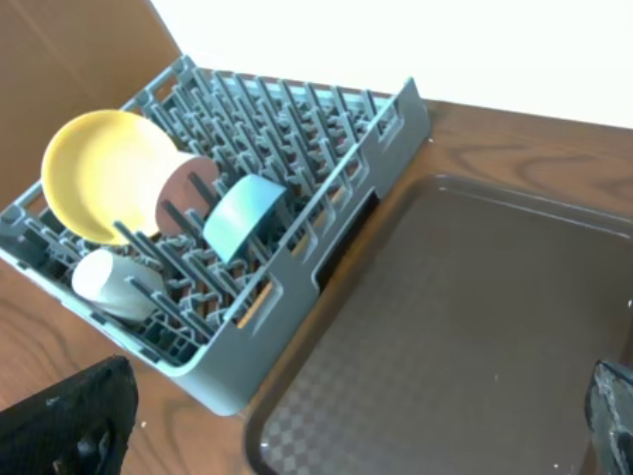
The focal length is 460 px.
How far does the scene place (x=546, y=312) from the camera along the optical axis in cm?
44.2

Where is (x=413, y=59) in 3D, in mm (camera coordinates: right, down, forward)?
(147, -267, 672)

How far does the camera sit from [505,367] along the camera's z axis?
1.393 ft

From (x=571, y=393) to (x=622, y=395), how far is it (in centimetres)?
37.4

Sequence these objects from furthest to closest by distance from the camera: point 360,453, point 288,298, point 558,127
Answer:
point 558,127 → point 288,298 → point 360,453

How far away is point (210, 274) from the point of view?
1.993 ft

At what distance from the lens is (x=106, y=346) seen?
2.046 ft

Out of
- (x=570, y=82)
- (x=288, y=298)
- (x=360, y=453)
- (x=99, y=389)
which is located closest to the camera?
(x=99, y=389)

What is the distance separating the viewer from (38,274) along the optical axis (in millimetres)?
599

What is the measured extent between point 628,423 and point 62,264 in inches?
31.41

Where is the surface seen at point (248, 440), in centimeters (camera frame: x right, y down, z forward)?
(-6.7, 20.5, 47.1)

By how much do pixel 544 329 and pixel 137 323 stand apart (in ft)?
1.577

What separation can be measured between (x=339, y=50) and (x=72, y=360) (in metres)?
0.604

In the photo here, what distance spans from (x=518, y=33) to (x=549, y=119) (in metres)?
0.129

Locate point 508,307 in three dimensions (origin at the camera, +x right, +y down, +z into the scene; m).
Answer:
(0.198, 0.073, 0.458)

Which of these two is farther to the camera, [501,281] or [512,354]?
[501,281]

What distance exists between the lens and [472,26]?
570 mm

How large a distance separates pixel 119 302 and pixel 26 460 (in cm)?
53.5

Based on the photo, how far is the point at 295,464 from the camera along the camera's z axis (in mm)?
442

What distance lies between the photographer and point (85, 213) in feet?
2.116

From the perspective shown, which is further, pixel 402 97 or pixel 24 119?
pixel 24 119

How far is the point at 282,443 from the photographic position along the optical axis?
0.459 m
